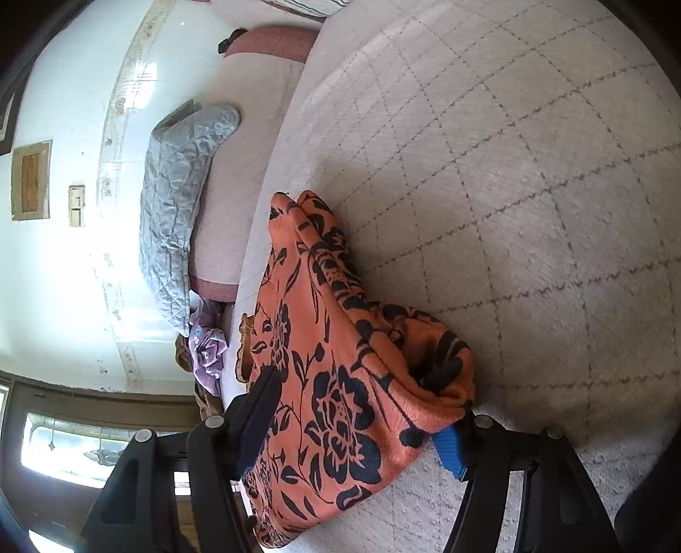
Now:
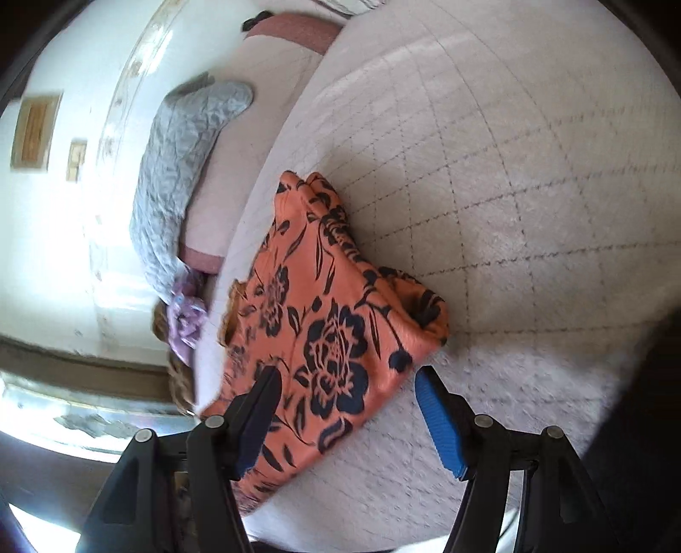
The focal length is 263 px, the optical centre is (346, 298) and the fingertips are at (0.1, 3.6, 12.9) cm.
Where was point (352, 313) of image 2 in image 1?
[350, 376]
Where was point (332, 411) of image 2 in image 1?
[347, 477]
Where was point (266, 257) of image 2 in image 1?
[269, 290]
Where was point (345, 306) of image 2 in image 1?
[342, 367]
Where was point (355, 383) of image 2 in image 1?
[365, 455]
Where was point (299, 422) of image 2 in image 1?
[315, 479]
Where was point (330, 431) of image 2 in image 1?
[348, 495]
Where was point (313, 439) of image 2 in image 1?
[331, 499]
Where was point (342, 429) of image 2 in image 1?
[360, 494]
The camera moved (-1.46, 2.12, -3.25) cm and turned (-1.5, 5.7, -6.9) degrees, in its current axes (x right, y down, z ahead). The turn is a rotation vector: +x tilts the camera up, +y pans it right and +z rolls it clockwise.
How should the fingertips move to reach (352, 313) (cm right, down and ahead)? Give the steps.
Same point in image 1: (350, 376)
Lens distortion: small
Without the rotation = (350, 376) rotated by (1.5, -5.7, 6.9) degrees = (315, 367)
Parallax in y = 367 - 313 = 54 px
Pixels from centre = 367 - 298 = 69 px
Depth = (focal length × move down - pixels from centre × move ahead) / parallax = (263 × 2.12 - 69 × (-3.25)) / 54 = (557.56 - (-224.25)) / 54 = 781.81 / 54 = 14.5 cm
Right of the camera = (x - centre x) × depth / focal length = (352 - 346) × 14.5 / 263 = 0.3 cm
Down from the camera = (y - centre y) × depth / focal length = (313 - 298) × 14.5 / 263 = 0.8 cm
Offset = (right, down, depth) - fingertips = (0.3, 0.8, 14.5) - (0.1, 3.6, 12.9) = (0.2, -2.8, 1.6) cm
Is that point where the fingertips would close? no
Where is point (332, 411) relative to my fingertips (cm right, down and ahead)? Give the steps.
Same point in image 1: (347, 477)
Lens distortion: too large to triangulate
Depth by eye ≈ 15.0 cm
Right of the camera ≈ -0.8 cm
Down from the camera ≈ 6.9 cm
Offset = (right, down, depth) - fingertips = (-0.8, 6.9, 15.0) - (0.1, 3.6, 12.9) = (-0.9, 3.3, 2.1) cm
Is that point where the fingertips would close? no
